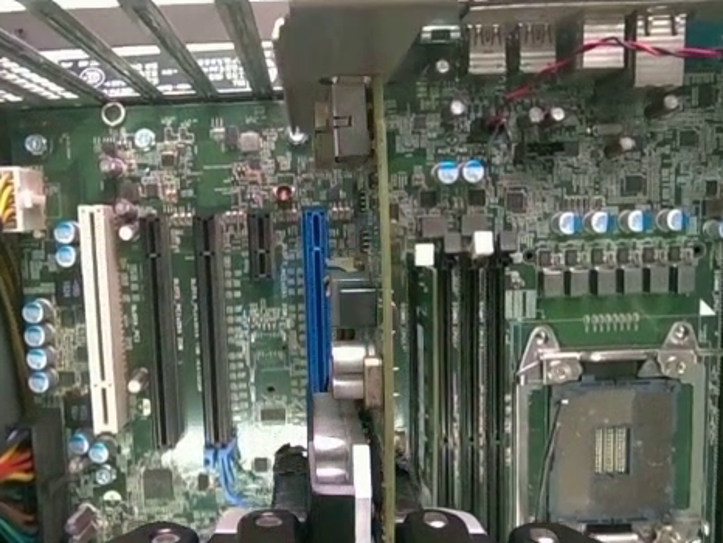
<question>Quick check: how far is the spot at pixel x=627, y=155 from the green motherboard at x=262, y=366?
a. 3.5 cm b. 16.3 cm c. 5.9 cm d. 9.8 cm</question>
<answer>b</answer>
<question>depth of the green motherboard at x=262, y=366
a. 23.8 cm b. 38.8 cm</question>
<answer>a</answer>
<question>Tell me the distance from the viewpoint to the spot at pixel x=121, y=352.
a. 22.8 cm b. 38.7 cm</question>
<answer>a</answer>
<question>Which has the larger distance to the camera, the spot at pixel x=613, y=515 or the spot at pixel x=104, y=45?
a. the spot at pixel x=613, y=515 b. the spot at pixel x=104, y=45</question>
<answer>a</answer>
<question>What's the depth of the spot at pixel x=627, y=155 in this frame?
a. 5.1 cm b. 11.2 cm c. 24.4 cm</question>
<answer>c</answer>
